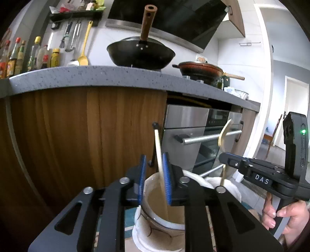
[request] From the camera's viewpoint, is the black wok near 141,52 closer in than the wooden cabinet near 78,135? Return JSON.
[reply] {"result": false}
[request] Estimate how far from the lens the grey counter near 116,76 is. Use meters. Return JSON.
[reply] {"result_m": 0.225}
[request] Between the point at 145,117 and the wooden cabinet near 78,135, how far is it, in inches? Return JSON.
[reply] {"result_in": 7.4}
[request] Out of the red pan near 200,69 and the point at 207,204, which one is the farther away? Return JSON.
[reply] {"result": "red pan near 200,69"}
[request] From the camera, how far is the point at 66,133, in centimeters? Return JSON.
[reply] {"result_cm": 23.4}
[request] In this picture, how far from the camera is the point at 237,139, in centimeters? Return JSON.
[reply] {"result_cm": 68.8}
